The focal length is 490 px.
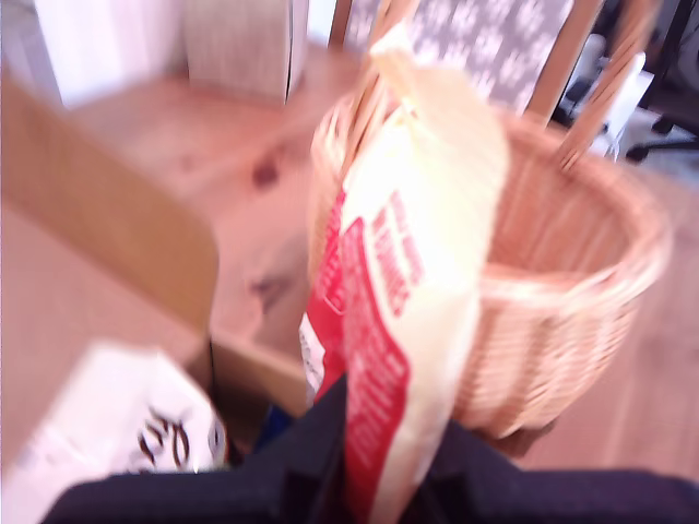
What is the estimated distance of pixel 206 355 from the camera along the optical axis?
0.803ft

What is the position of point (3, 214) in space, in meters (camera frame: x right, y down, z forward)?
(-0.165, -0.025, 0.231)

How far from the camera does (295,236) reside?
0.409m

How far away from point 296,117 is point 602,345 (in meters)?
0.411

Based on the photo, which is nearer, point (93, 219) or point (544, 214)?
point (93, 219)

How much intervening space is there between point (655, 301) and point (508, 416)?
0.735 feet

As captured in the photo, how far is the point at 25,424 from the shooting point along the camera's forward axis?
19.4 cm

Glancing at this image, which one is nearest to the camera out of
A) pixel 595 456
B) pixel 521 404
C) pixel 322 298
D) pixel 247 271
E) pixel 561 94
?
pixel 322 298

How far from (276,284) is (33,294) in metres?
0.170

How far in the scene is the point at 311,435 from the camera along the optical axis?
0.091 m

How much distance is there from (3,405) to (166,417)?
77 millimetres

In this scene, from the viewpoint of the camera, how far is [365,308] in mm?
79

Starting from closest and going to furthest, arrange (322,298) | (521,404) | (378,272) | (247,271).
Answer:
1. (378,272)
2. (322,298)
3. (521,404)
4. (247,271)

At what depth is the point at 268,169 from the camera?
470 millimetres

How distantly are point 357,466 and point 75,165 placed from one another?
197 mm

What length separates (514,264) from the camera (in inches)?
14.90

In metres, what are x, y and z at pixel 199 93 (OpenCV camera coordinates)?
(-0.178, -0.197, 0.559)

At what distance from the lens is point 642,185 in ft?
1.763

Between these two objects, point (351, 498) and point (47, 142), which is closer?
point (351, 498)

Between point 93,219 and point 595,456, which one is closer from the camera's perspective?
point 93,219

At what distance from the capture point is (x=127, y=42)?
1.733 ft

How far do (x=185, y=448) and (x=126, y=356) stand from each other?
39mm

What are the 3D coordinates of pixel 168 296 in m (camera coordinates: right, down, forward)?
(-0.089, 0.013, 0.235)
